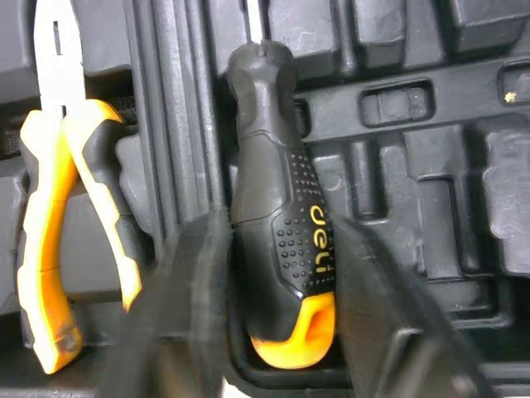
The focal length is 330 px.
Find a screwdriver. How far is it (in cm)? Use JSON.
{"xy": [280, 215], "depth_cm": 8.3}
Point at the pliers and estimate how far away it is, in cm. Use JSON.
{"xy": [69, 138], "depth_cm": 11.3}
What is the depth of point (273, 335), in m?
0.084
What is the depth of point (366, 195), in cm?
10.4
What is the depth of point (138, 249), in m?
0.111
